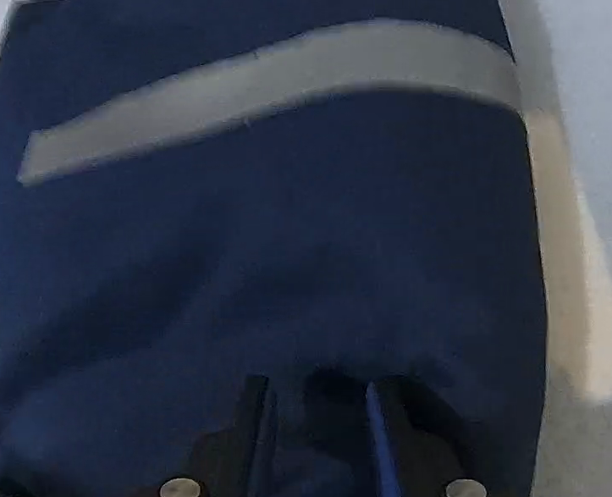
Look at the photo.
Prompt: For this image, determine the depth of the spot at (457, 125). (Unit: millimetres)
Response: 136 millimetres

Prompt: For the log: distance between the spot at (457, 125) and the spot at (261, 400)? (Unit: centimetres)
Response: 8.9 centimetres

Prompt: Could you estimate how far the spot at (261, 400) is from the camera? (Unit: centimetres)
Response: 10.2 centimetres

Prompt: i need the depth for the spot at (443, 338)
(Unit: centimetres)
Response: 11.7 centimetres

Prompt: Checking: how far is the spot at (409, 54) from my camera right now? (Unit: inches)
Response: 5.8 inches

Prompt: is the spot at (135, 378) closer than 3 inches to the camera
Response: No

